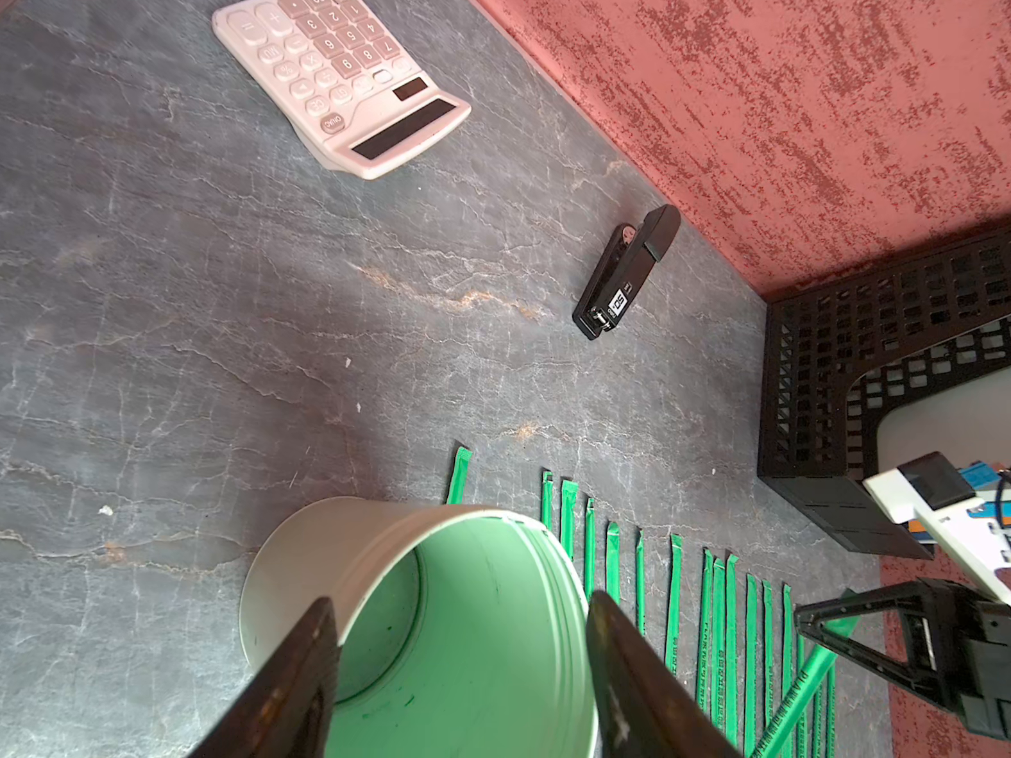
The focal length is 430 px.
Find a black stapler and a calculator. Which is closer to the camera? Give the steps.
Black stapler: at (639, 249), depth ≈ 41.2 cm
Calculator: at (365, 107), depth ≈ 30.3 cm
Comparison: 30.3 < 41.2
Closer to the camera: calculator
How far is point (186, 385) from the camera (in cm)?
24.0
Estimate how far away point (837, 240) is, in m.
0.552
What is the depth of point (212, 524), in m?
0.234
